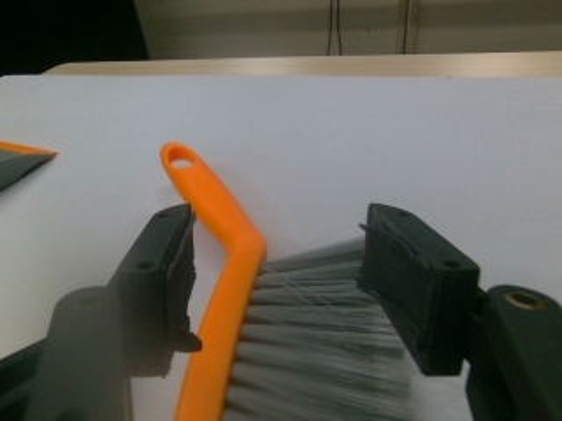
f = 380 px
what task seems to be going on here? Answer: picking up or placing a brush
So how far away from us is the now-flat orange-backed brush at [243, 290] in this picture? Answer: ~17.7 centimeters
The surface at [325, 251] or the surface at [487, 334], which one's closer? Answer: the surface at [487, 334]
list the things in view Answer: brush, gripper fingers, white tabletop, part of an orange-edged grey object
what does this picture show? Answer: A dark two-fingered gripper is over an orange-handled brush with grey bristles on a white table.
